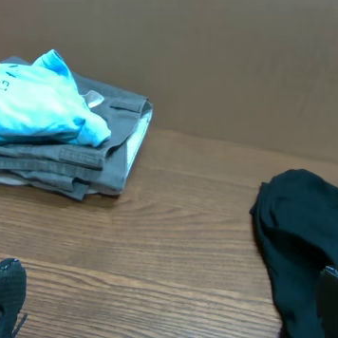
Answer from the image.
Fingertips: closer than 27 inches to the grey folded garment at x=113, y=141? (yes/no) yes
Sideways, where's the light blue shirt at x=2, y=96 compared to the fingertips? 7.6 inches left.
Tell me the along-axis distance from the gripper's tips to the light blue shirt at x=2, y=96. Still 10.8 inches.
